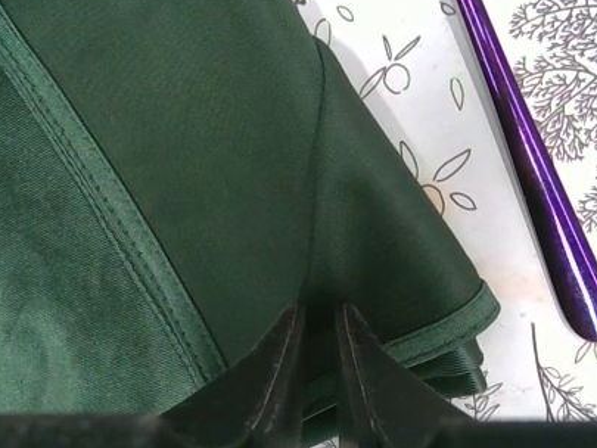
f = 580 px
the purple utensil handle at pixel (522, 137) side relative to gripper (left/right): right
remaining end effector advance to the purple utensil handle at pixel (522, 137): 1.0 inches
